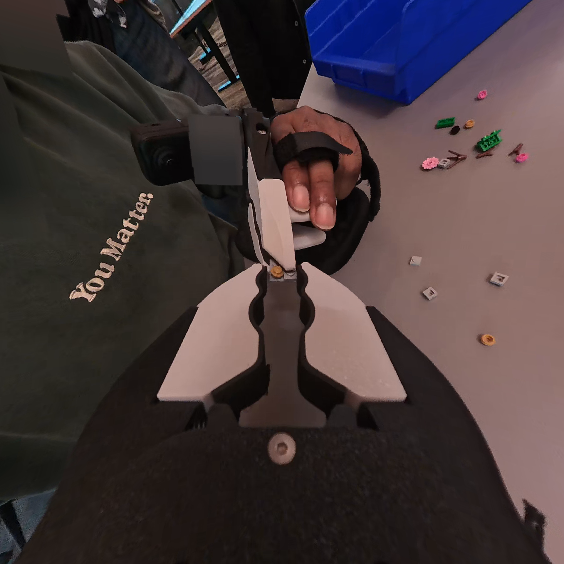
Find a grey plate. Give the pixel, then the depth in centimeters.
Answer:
(290,277), 14.2 centimeters

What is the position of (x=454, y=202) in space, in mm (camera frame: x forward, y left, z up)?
(226, -165, 76)

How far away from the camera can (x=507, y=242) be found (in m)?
0.192

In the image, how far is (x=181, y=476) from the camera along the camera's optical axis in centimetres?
4.5

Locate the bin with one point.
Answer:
[397, 45]

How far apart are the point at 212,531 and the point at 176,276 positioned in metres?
0.245

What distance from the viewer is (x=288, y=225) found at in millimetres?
137

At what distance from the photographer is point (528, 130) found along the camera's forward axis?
0.220 meters

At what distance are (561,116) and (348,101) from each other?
0.263 metres

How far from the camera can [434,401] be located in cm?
6.2

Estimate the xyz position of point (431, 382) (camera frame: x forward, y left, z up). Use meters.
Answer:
(0.067, -0.042, -0.028)

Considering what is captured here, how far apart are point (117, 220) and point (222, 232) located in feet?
0.452

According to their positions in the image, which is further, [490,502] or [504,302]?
[504,302]

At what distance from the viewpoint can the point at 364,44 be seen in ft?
1.320

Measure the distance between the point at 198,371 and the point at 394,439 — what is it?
2.07 inches

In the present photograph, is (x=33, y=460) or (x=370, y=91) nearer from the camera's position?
(x=33, y=460)

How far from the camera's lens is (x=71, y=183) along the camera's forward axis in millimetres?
214

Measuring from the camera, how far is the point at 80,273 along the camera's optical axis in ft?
0.675

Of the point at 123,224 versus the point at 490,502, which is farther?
the point at 123,224
